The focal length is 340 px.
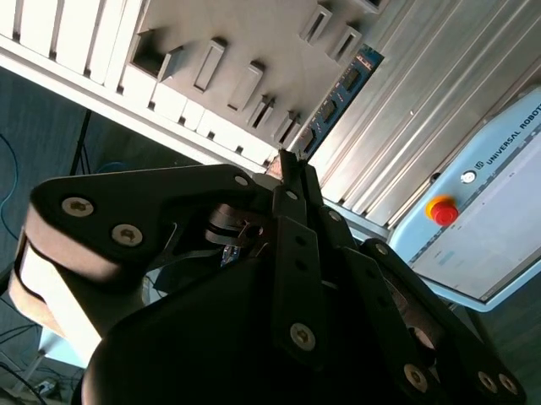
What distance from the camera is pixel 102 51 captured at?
374mm

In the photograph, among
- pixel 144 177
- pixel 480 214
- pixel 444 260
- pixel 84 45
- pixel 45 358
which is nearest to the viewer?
pixel 144 177

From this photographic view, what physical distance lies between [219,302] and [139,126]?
1.294ft

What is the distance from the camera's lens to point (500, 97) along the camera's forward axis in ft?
1.247

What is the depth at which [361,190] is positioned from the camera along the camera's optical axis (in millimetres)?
455

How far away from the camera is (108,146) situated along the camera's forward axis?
1.327 metres

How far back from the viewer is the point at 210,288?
7.6 centimetres

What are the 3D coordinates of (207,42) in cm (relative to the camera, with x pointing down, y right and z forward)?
(-16.9, -6.6, 35.7)

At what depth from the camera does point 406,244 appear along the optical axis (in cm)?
44.8

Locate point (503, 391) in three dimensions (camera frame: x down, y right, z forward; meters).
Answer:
(0.048, 0.058, 0.083)

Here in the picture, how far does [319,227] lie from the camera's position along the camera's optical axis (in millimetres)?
124

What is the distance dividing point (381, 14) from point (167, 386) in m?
0.384

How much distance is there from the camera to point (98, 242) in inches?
2.78

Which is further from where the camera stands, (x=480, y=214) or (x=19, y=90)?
(x=19, y=90)

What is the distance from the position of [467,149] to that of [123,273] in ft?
1.331

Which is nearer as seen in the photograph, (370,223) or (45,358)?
(370,223)

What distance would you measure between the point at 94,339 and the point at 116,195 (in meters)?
0.034

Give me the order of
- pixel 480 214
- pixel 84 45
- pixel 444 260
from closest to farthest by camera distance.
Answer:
pixel 84 45, pixel 480 214, pixel 444 260

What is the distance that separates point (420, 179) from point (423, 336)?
1.240 feet

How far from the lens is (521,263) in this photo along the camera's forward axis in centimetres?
46.6

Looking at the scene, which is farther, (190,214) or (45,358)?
(45,358)

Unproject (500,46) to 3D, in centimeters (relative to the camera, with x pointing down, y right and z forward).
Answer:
(-16.3, 24.5, 35.1)

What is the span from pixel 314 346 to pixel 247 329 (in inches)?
0.56
